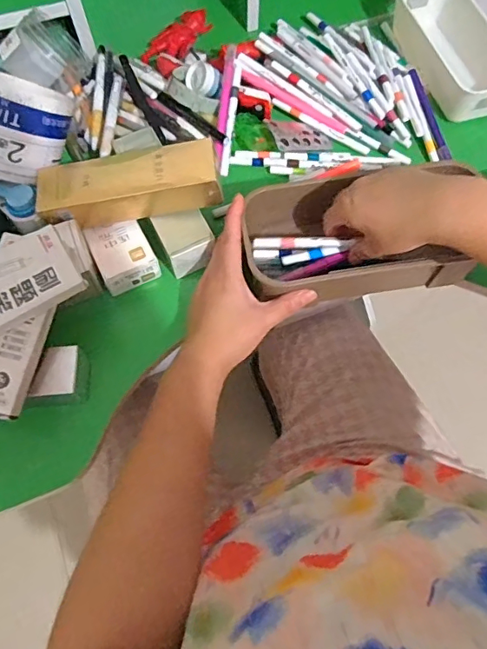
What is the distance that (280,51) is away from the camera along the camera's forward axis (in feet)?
1.933

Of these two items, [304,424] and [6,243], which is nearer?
[6,243]

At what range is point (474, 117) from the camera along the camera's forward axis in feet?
1.848

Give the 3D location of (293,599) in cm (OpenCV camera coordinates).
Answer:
(3.0, 16.0, 31.5)

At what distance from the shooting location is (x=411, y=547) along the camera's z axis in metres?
0.322

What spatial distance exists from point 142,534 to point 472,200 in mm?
348

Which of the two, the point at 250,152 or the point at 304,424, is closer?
the point at 250,152

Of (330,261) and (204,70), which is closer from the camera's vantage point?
(330,261)

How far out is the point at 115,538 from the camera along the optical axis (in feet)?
1.244

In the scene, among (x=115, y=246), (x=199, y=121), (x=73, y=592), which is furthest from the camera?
(x=199, y=121)

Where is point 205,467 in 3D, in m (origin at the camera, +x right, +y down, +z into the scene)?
(-0.031, 0.113, 0.418)

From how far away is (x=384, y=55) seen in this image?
0.599 metres

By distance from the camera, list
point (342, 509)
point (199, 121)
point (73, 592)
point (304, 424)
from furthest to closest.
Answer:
point (304, 424), point (199, 121), point (342, 509), point (73, 592)

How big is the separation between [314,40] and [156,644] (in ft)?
2.120

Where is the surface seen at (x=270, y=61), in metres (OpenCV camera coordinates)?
(0.034, -0.333, 0.589)

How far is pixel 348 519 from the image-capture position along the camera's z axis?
16.10 inches

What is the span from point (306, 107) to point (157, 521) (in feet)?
1.538

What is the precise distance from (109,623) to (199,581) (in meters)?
0.067

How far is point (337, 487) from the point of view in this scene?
1.528 feet

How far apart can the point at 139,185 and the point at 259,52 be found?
0.935 ft

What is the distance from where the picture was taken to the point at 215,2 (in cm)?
68.4

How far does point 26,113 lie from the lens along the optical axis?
442mm

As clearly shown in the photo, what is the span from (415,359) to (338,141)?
0.687m
